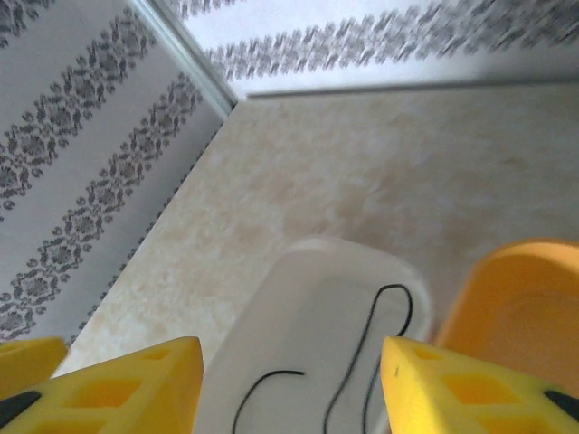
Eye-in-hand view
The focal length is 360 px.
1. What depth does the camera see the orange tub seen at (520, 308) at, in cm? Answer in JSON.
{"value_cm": 28.7}
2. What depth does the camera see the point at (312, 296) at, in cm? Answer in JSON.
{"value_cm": 38.6}
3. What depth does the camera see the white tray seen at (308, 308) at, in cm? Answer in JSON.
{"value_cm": 38.1}
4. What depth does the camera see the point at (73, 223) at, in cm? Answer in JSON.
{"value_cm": 58.4}
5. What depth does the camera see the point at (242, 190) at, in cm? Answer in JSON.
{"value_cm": 55.6}
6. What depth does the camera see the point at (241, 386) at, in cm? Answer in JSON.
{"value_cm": 35.4}
